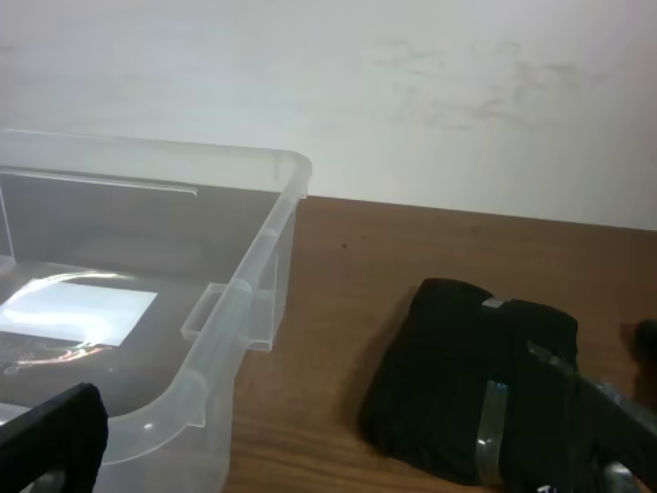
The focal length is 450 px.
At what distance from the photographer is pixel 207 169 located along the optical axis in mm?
362

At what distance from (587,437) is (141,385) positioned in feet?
0.973

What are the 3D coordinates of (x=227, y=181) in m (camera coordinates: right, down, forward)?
(-0.083, -0.054, 0.364)

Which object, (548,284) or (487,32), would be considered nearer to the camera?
(548,284)

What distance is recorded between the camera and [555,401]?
0.864 ft

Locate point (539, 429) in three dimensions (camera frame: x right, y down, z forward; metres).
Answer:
(0.117, 0.102, 0.248)

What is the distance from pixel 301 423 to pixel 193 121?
44.7 cm

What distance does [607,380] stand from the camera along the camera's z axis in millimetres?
348

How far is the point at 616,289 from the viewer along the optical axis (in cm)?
46.0

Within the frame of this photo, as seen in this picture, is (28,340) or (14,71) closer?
(28,340)

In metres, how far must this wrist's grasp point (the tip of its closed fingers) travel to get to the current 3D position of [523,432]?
0.200

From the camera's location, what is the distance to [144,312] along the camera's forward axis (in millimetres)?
375

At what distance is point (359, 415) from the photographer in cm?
30.5

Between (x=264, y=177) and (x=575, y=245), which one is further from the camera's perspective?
(x=575, y=245)

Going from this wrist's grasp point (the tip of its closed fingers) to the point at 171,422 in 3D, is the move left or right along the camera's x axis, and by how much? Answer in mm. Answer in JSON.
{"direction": "left", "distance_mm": 49}

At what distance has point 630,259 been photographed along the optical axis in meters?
0.515

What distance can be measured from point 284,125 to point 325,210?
12.4 centimetres

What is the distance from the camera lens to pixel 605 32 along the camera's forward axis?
0.487 meters

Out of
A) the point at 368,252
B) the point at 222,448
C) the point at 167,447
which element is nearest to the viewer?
the point at 167,447

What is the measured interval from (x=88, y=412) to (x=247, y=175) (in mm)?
289

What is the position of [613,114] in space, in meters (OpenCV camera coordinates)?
(0.334, -0.155, 0.524)

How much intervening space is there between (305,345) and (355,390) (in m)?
0.059

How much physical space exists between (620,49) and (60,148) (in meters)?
0.579

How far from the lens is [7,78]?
60.2cm

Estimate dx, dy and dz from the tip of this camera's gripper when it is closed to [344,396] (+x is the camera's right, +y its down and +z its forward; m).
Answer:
(0.014, 0.073, 0.224)

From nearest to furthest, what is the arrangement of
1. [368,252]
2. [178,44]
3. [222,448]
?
[222,448]
[368,252]
[178,44]

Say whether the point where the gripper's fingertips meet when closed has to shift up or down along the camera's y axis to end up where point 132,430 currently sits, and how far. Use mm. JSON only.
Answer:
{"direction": "down", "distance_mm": 23}
